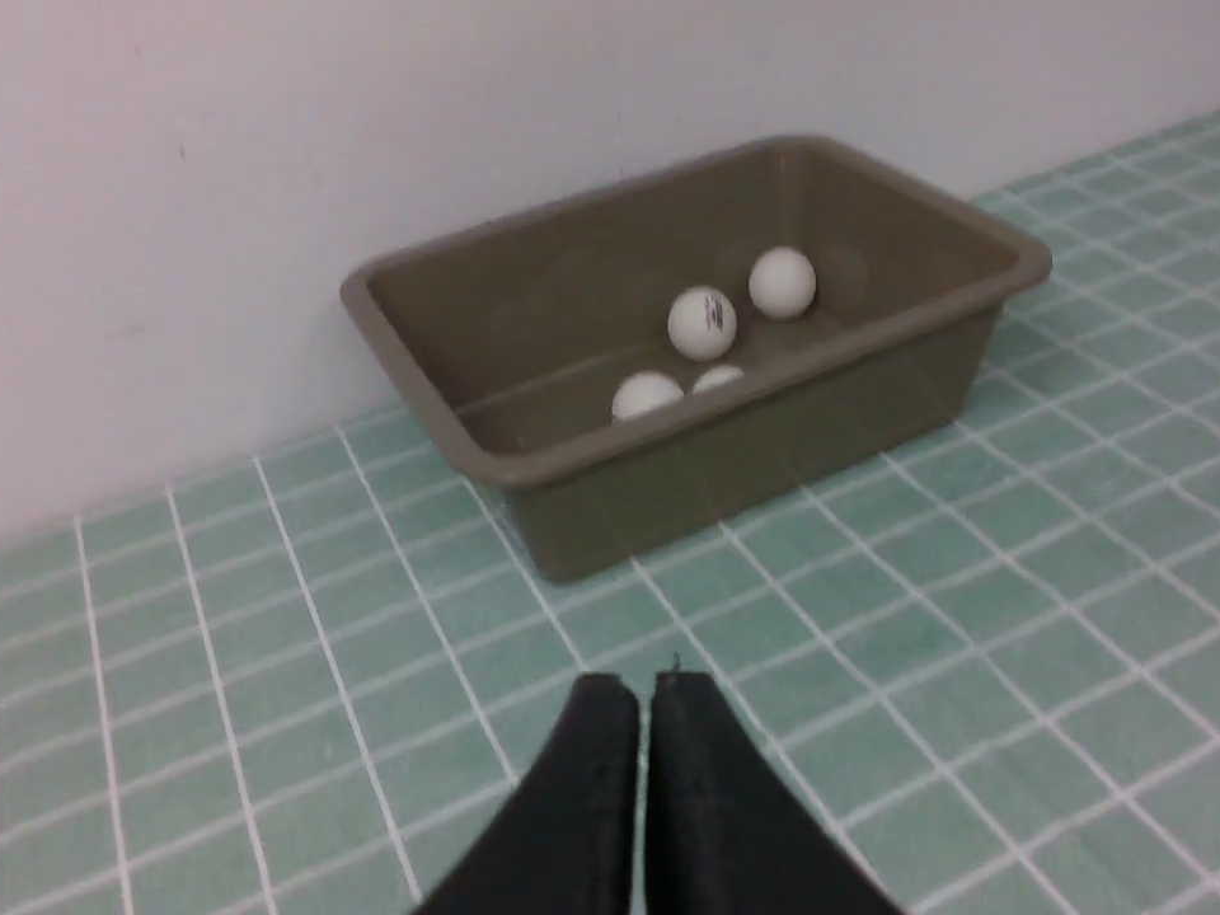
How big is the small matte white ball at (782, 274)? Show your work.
Physical size: about 4.2 cm
Opposite edges: (782, 247), (782, 319)
Size in pixels = 319 - 247 = 72 px
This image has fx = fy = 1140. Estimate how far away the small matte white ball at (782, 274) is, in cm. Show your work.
Depth = focal length * physical size / size in pixels = 1140 * 4.2 / 72 = 66.5 cm
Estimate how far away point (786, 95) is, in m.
0.678
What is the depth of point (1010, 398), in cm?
61.1
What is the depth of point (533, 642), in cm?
50.3
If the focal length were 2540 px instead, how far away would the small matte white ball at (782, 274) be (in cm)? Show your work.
Depth = focal length * physical size / size in pixels = 2540 * 4.2 / 72 = 148.2 cm
